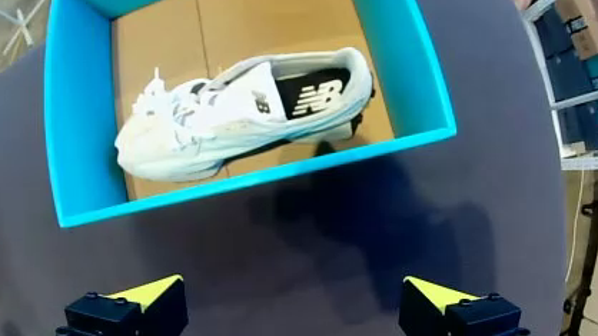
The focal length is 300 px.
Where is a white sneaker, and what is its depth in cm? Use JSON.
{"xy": [241, 115], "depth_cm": 25.2}
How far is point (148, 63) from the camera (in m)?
0.358
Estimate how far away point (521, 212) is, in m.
0.364
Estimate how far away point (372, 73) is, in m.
0.356
